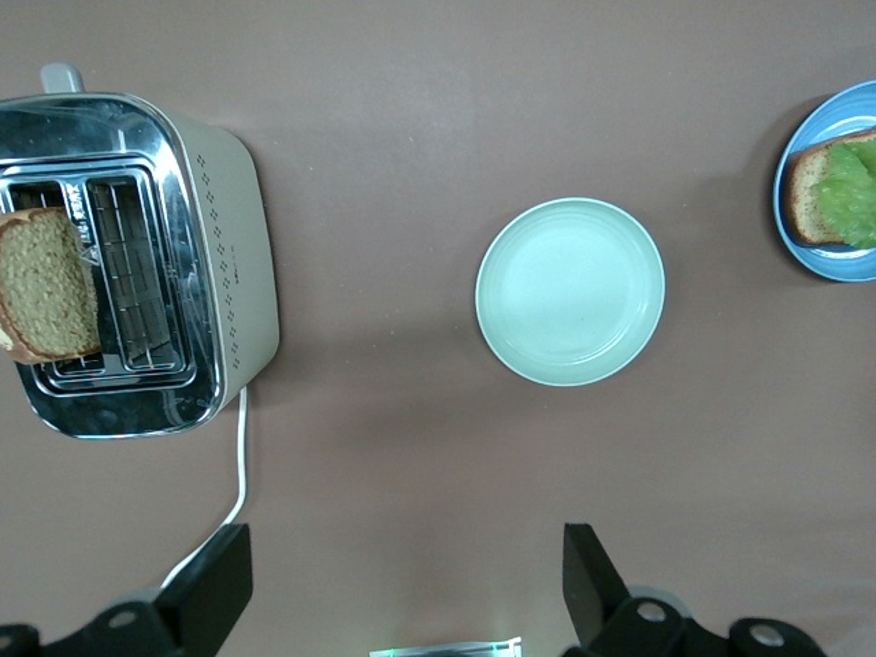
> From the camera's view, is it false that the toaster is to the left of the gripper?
No
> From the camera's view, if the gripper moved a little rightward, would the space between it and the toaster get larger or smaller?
Larger
